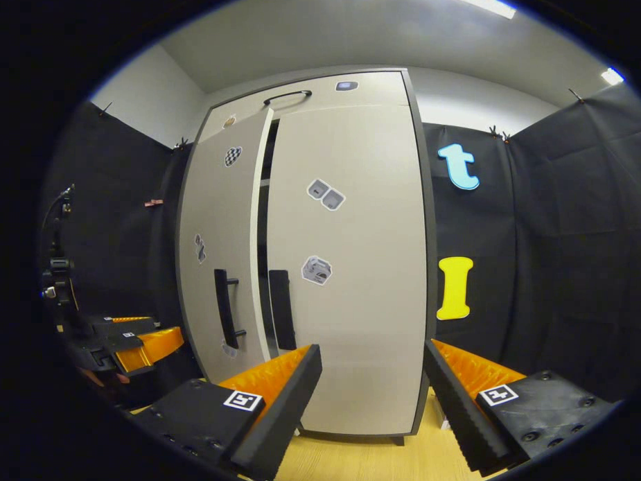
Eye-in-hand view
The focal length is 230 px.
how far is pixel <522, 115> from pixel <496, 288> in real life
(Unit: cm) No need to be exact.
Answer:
Straight line: 139 cm.
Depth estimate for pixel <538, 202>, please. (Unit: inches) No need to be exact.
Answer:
24 in.
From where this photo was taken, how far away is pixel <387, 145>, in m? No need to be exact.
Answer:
I'd estimate 0.32 m.
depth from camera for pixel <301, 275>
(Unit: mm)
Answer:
That's 324 mm.
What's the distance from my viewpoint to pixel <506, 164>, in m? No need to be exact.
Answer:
It's about 0.79 m away.
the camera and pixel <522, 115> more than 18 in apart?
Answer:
yes
